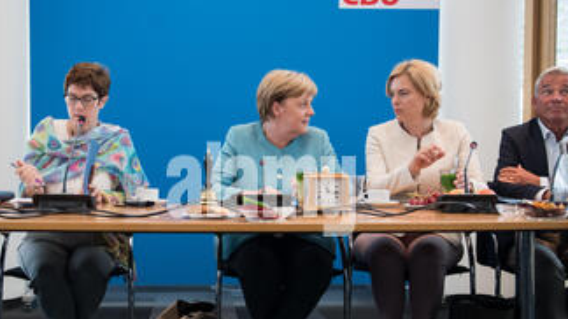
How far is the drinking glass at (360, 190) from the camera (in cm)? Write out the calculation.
Opposite edges: (358, 174), (360, 202)
Actual size: about 10.0 cm
Size in the image = sqrt((360 - 358)^2 + (202 - 174)^2) = 28 px
Focal length: about 590 px
Distance = focal length * actual size / size in the image = 590 * 10.0 / 28 = 210.7 cm
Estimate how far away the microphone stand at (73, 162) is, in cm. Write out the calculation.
Opposite edges: (67, 120), (66, 192)
Actual size: about 29.5 cm
Size in the image = sqrt((67 - 66)^2 + (192 - 120)^2) = 72 px
Distance = focal length * actual size / size in the image = 590 * 29.5 / 72 = 241.7 cm
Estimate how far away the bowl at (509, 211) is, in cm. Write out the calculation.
Opposite edges: (496, 209), (525, 210)
Actual size: about 9.0 cm
Size in the image = sqrt((525 - 496)^2 + (210 - 209)^2) = 29 px
Distance = focal length * actual size / size in the image = 590 * 9.0 / 29 = 183.1 cm
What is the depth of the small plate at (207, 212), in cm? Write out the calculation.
Opposite edges: (184, 212), (235, 213)
Actual size: about 14.2 cm
Size in the image = sqrt((235 - 184)^2 + (213 - 212)^2) = 51 px
Distance = focal length * actual size / size in the image = 590 * 14.2 / 51 = 164.3 cm
